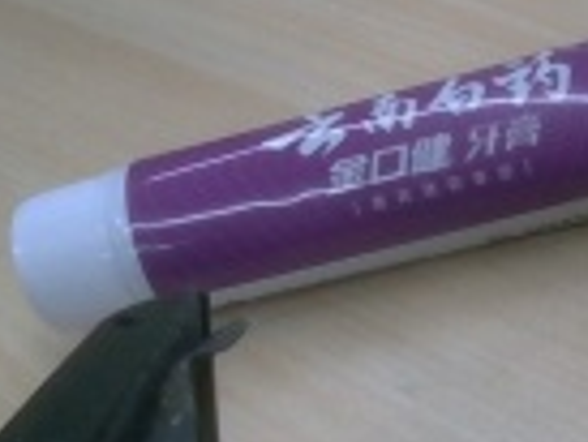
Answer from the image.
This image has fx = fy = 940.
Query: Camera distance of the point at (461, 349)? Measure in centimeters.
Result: 16.3 centimetres.
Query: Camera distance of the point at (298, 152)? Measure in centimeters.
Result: 16.5 centimetres.
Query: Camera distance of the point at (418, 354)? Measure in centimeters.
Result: 16.6 centimetres.
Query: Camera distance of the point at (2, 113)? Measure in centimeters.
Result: 25.8 centimetres.
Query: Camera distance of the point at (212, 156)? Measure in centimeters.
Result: 17.1 centimetres.
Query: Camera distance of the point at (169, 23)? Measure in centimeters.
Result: 26.0 centimetres.
